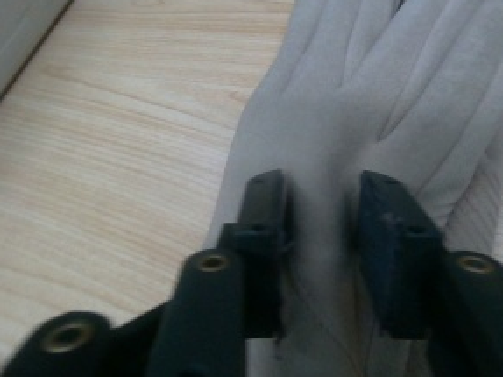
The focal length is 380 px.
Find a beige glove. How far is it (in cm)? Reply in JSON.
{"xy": [382, 97], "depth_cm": 13.7}
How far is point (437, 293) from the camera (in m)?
0.067
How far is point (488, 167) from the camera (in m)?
0.114
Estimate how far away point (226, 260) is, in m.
0.071
